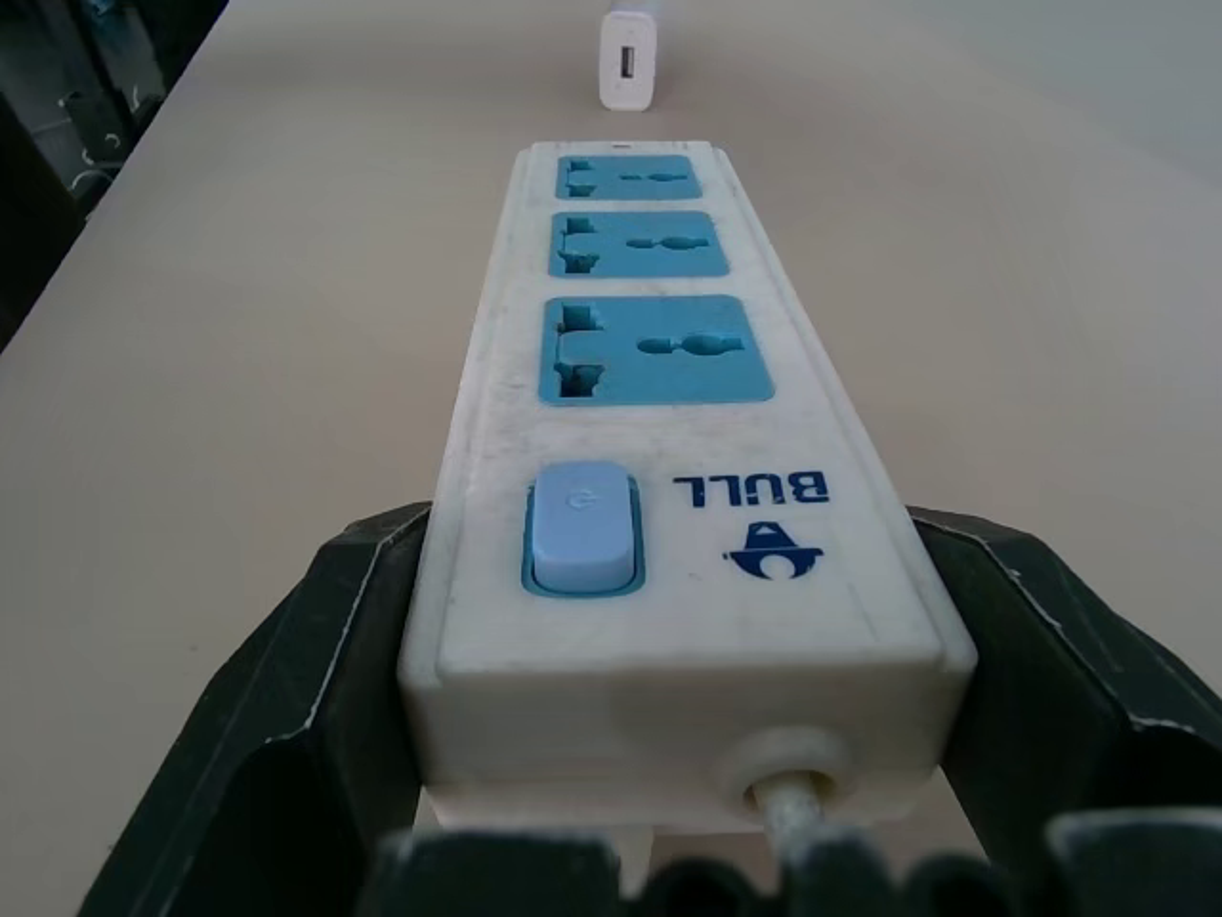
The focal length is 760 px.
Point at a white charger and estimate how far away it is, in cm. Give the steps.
Position in the image: (631, 81)
Endpoints: (600, 55), (655, 55)
Apparent span = 655 - 600 = 55 px
Physical span ≈ 2.0 cm
Depth = focal length * physical span / apparent span = 760 * 2.0 / 55 = 27.6 cm
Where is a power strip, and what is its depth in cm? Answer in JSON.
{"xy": [680, 602], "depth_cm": 7.2}
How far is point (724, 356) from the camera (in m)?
0.11
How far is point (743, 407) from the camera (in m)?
0.10
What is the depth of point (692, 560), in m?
0.08
